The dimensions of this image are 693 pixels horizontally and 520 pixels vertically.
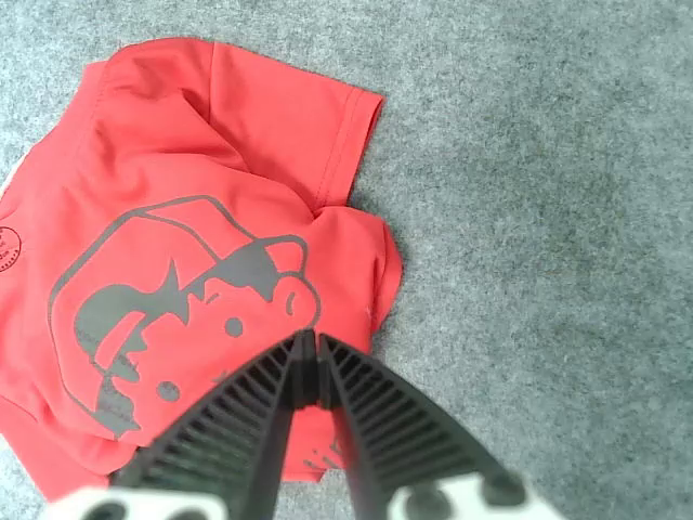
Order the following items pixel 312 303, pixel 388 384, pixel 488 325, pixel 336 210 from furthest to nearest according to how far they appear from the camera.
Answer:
pixel 488 325 > pixel 336 210 > pixel 312 303 > pixel 388 384

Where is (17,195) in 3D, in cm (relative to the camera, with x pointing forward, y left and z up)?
(25.1, 16.7, 3.3)

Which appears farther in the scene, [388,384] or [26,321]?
[26,321]

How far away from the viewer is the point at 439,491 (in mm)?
76

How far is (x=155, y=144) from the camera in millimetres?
242

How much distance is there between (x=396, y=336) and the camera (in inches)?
10.65

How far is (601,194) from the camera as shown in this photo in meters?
0.262

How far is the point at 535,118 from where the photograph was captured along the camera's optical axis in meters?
0.263

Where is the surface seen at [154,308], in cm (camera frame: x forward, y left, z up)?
(23.2, 9.0, -2.2)

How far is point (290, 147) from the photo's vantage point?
264 mm

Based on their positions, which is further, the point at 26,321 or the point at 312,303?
the point at 26,321

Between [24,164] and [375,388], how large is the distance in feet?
0.765

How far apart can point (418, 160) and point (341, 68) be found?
2.58 inches

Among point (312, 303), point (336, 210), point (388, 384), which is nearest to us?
point (388, 384)

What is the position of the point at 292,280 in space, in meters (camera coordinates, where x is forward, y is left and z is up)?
(0.222, 0.024, -0.009)

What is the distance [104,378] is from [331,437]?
0.360 ft

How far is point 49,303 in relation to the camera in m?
0.238

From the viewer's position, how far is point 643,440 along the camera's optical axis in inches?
10.37

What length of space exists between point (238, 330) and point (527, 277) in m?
0.155

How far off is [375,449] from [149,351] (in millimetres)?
169

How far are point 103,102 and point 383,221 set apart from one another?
0.150 metres

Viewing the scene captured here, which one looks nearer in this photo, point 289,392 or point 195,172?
point 289,392

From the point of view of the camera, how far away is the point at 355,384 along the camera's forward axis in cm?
11.1
